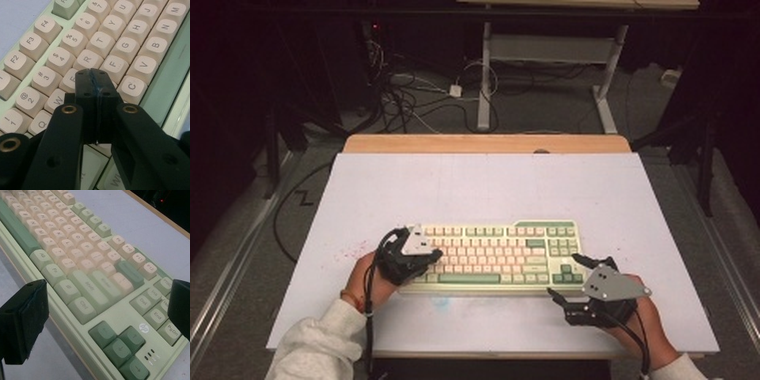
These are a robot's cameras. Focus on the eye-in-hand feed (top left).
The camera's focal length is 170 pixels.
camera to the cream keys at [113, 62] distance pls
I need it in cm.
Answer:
About 12.4 centimeters
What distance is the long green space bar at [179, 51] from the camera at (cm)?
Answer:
About 12.6 centimeters
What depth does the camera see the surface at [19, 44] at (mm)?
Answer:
About 128 millimeters
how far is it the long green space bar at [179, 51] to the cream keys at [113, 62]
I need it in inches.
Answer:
About 1.9 inches
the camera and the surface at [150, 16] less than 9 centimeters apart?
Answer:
No
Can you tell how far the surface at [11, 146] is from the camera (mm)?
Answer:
About 59 millimeters
